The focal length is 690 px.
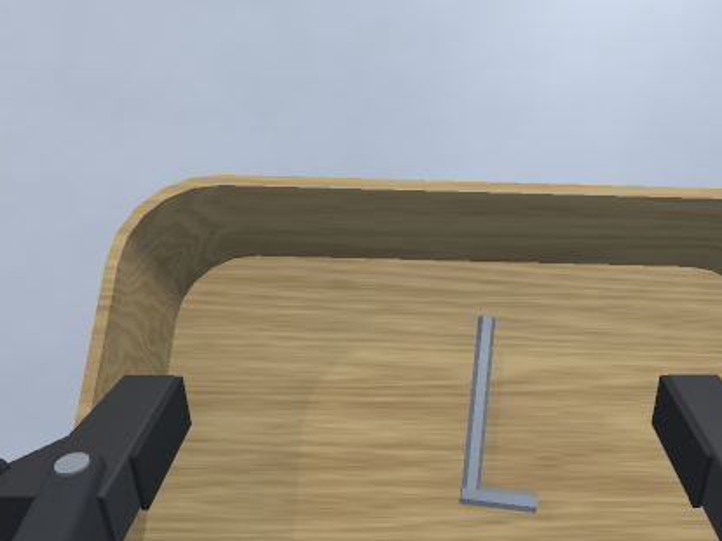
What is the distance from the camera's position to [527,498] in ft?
0.714

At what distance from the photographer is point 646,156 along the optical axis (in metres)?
0.274

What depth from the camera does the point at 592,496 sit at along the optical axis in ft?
0.726

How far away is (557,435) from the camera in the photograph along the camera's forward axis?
23.0 cm

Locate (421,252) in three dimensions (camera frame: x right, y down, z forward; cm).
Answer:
(2.2, -0.7, 25.2)

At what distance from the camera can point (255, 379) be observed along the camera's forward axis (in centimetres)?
24.5

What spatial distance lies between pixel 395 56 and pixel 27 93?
0.152 meters

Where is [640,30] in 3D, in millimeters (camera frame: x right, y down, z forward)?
(123, -105, 298)

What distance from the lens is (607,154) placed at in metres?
0.275

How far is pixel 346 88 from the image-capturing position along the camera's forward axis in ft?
0.967

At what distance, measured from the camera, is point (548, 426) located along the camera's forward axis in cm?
23.1

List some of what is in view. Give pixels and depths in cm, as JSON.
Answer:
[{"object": "hex key", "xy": [476, 433], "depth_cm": 22.7}, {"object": "bin", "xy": [375, 417], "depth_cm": 23.7}]
